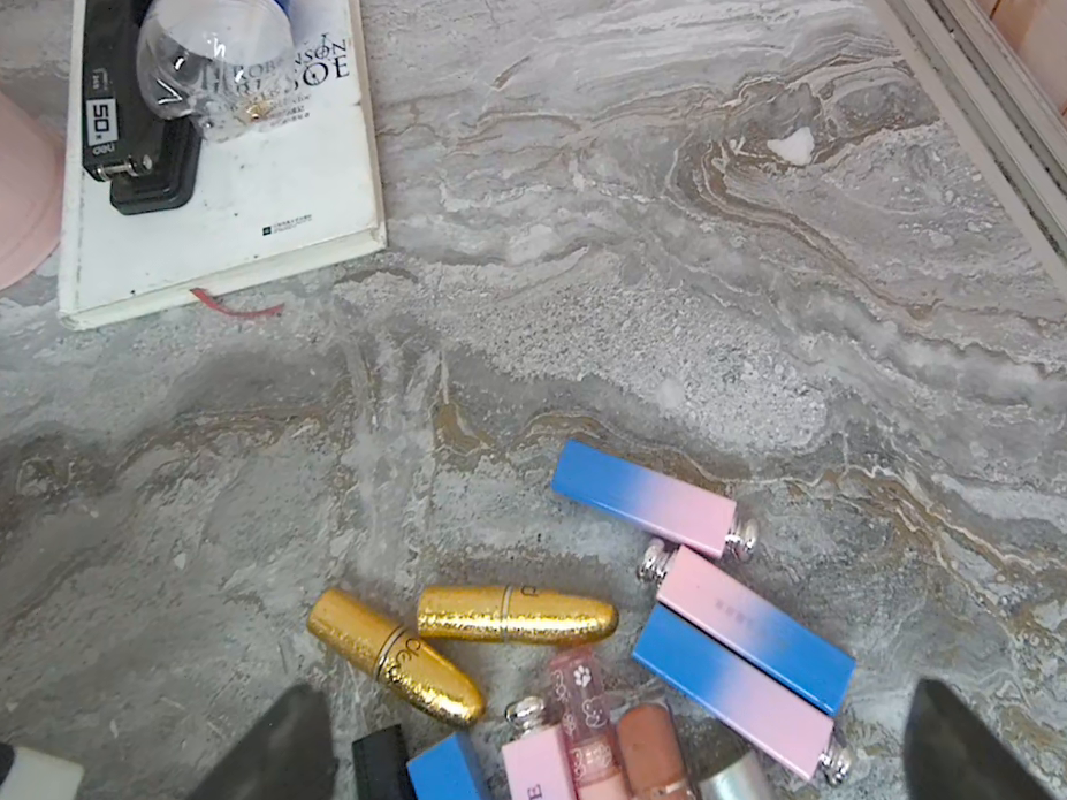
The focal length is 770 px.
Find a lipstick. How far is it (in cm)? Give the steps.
Pixel: (347, 625)
Opposite edges: (316, 602), (479, 715)
Apparent size = sqrt((479 - 316)^2 + (715 - 602)^2) = 198 px
Real size ≈ 7.4 cm
Depth = focal length * real size / apparent size = 770 * 7.4 / 198 = 28.8 cm
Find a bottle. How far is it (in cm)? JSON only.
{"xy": [216, 74], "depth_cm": 33.7}
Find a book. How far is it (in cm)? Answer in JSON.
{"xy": [286, 207], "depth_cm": 36.1}
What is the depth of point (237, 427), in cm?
34.2
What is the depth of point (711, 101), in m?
0.384
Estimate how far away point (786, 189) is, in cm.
36.2
